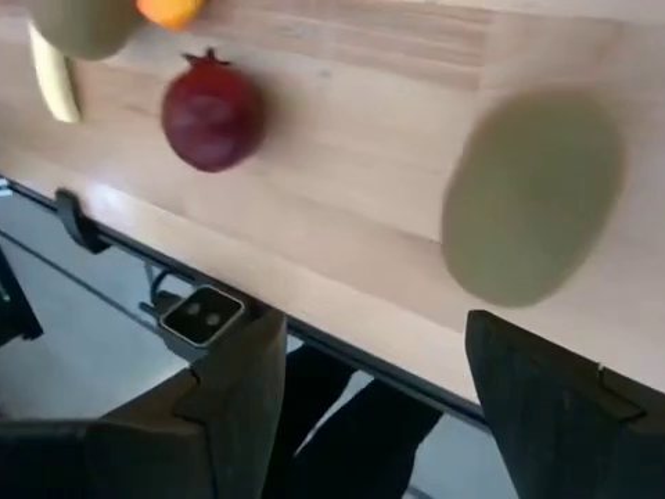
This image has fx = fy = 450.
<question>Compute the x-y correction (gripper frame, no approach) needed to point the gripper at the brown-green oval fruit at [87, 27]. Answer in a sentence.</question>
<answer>Move 12.5 cm left and 8.1 cm up.</answer>
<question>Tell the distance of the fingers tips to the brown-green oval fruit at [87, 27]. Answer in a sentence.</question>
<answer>I estimate 20.1 cm.</answer>
